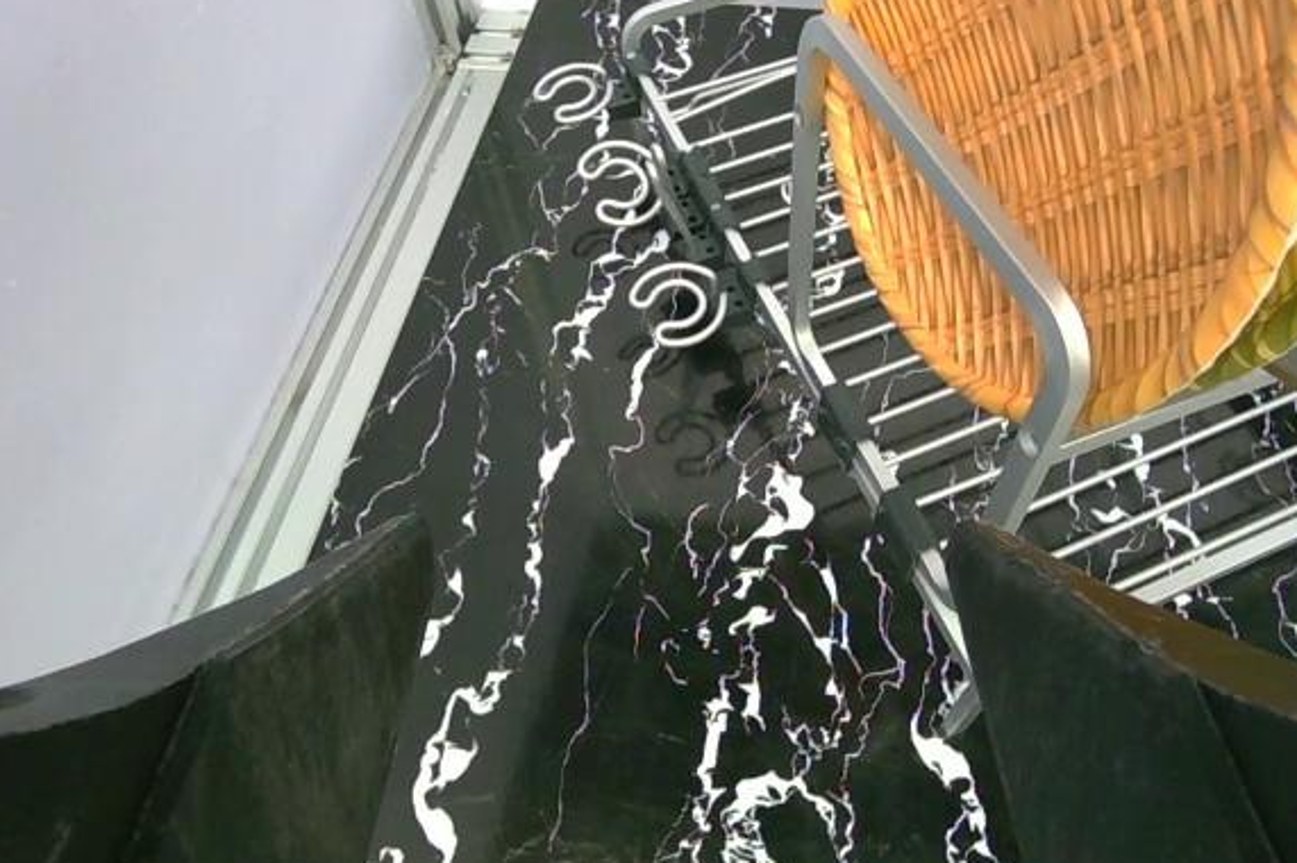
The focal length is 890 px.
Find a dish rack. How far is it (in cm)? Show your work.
Position in the image: (748, 194)
Endpoints: (622, 45), (1067, 505)
Span in the image = sqrt((1067 - 622)**2 + (505 - 45)**2) = 640 px
Physical span ~ 36.6 cm
Depth = focal length * physical span / span in the image = 890 * 36.6 / 640 = 50.9 cm
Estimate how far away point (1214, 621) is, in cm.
41.1
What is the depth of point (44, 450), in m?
0.39
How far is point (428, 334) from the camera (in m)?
0.52
